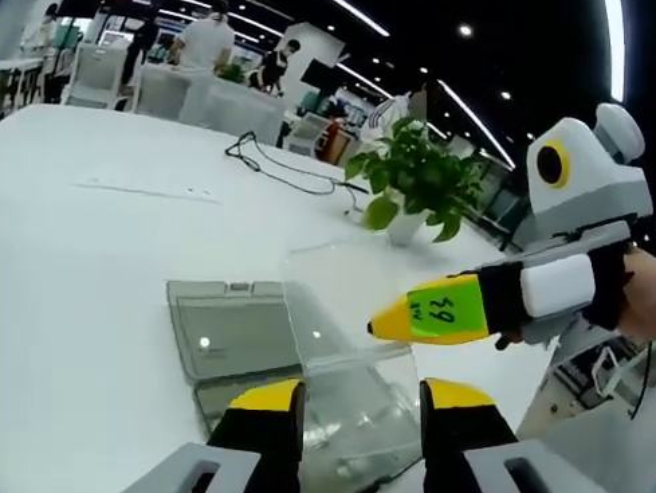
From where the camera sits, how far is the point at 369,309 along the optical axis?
0.125m

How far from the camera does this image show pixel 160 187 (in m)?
0.442

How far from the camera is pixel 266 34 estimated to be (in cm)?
439.6

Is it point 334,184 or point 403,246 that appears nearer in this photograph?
point 403,246

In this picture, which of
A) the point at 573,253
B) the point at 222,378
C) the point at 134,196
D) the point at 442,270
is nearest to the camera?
the point at 573,253

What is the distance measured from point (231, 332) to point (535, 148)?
0.900 feet

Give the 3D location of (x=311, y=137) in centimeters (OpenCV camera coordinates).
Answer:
(-19.1, -116.2, 288.4)

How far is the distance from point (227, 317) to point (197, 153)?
577 mm

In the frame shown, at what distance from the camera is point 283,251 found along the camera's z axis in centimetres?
45.1

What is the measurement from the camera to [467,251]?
3.499 feet

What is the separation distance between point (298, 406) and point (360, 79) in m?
5.909

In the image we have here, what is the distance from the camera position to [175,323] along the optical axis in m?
0.209

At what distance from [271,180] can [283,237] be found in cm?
29.6

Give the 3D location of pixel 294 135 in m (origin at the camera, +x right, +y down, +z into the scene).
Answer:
(-0.358, -1.126, 2.712)

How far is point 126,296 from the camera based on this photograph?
0.234m

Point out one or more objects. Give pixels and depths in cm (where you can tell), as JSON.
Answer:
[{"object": "box", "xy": [227, 325], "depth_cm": 24.2}, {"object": "clear divider", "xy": [340, 306]}]

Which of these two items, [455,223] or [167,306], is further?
[455,223]

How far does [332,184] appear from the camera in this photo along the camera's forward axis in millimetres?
965
